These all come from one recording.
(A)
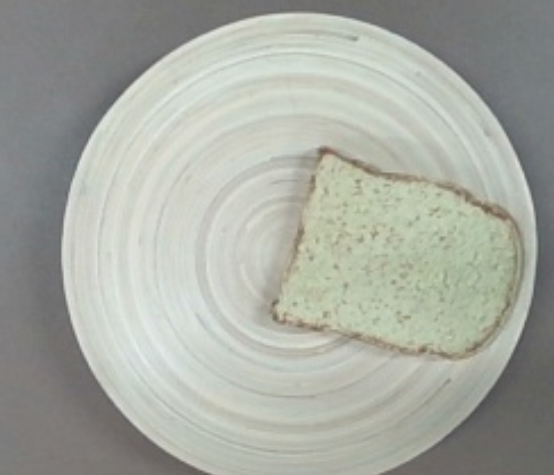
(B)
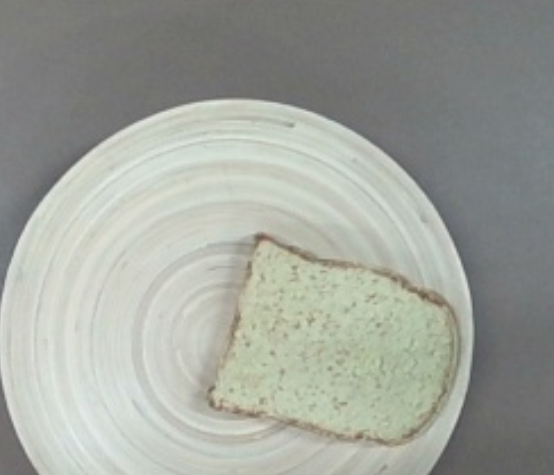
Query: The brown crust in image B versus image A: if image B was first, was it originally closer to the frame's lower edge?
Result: yes
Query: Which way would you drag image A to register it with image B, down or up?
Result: down
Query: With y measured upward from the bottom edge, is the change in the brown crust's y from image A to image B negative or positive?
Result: negative
